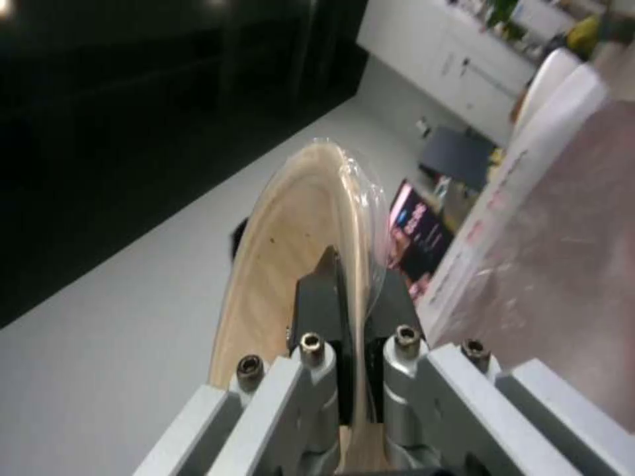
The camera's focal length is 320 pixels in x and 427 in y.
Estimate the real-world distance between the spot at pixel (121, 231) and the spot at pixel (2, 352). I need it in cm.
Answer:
about 99 cm
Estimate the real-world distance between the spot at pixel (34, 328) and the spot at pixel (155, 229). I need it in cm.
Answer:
about 102 cm
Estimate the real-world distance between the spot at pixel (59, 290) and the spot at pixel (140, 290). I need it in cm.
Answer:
about 53 cm
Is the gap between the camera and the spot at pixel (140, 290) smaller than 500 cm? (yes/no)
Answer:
yes
